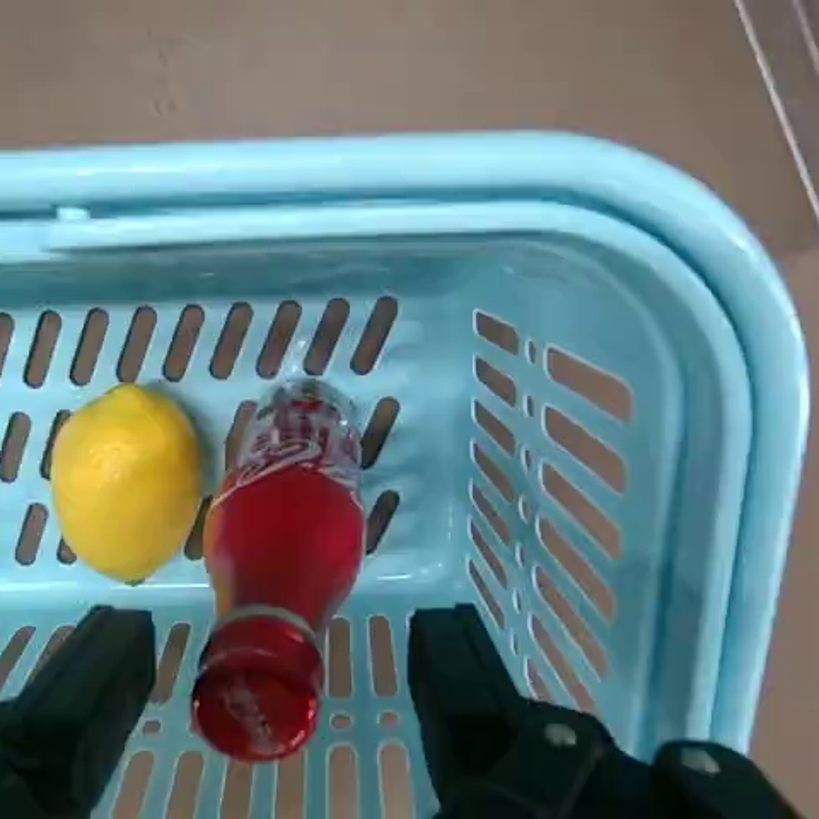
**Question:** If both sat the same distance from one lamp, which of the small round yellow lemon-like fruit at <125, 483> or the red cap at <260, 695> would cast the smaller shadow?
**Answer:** the red cap

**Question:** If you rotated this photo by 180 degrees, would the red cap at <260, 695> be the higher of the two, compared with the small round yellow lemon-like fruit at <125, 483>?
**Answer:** yes

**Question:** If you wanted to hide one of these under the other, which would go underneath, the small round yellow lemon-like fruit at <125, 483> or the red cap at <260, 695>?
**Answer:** the red cap

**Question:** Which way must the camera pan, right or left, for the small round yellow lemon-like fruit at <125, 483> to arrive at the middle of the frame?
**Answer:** left

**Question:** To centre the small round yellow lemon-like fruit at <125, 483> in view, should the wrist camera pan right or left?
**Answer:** left

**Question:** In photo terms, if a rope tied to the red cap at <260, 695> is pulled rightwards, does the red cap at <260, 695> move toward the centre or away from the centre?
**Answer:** toward the centre

